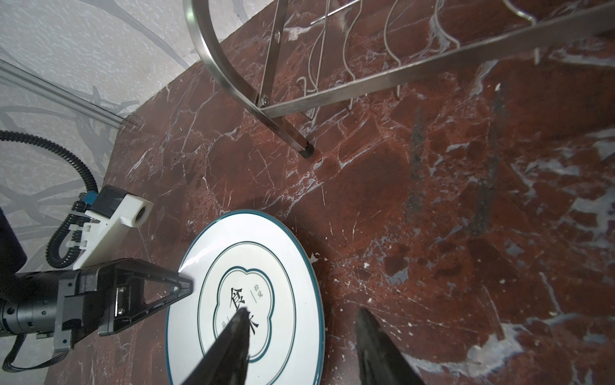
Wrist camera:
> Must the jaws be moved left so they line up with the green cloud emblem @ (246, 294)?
yes
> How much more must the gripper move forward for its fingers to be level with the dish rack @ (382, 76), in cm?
7.3
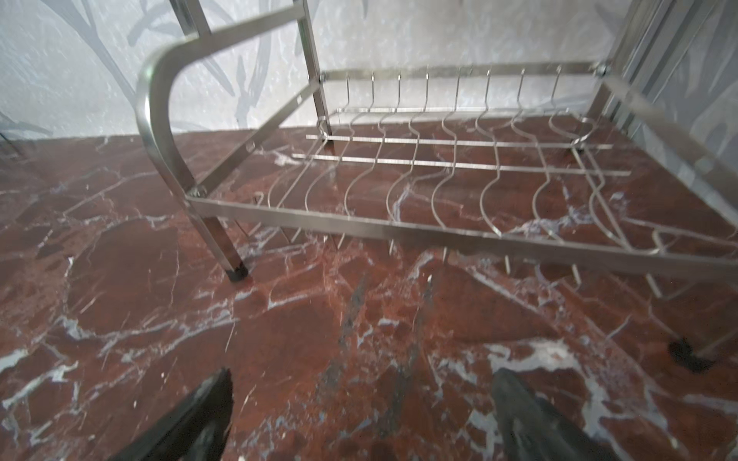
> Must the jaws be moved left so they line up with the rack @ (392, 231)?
no
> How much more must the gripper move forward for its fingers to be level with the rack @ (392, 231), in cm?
5.6
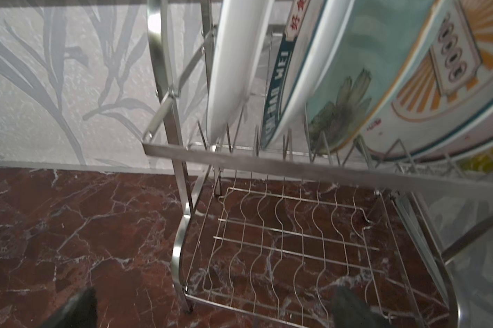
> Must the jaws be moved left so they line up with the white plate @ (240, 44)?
no
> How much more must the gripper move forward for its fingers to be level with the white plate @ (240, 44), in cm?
9.9
